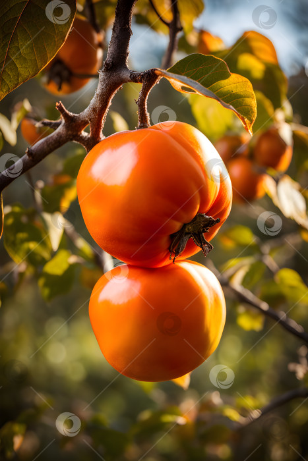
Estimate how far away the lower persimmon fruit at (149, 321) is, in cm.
72.5
